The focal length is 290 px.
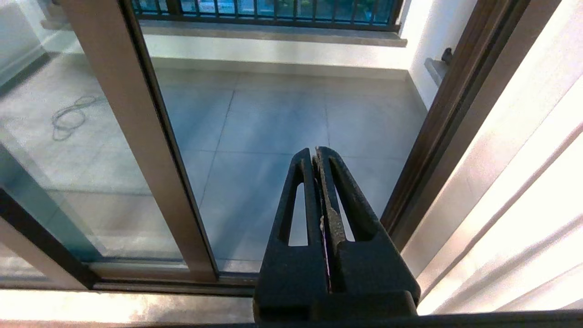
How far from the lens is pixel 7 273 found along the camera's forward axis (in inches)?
40.15

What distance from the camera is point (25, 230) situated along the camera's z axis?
75.8 centimetres

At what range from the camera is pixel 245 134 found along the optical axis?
5.228ft

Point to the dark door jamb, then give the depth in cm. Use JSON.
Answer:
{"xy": [446, 113], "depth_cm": 50.9}

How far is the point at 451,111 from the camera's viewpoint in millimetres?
502

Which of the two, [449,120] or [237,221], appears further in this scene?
[237,221]

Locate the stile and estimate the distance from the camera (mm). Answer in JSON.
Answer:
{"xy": [132, 136], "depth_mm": 575}

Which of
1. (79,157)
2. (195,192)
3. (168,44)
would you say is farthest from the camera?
(168,44)

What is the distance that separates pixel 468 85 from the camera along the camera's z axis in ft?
1.527

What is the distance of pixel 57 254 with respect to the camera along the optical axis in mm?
860

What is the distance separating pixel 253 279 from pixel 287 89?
1252 mm

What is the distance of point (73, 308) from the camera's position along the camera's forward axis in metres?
0.965

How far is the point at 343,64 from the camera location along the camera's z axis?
80.29 inches

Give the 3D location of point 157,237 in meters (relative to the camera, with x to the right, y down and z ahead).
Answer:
(-0.433, 0.227, 0.924)

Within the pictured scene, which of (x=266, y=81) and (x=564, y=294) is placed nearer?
(x=564, y=294)

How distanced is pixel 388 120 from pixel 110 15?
1.525 m

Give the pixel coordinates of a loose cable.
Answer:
(68, 118)

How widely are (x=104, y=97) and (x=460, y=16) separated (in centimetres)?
167.3

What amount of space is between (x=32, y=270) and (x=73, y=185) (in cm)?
57.3

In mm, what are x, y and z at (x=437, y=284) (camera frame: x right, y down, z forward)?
(307, 256, 622)
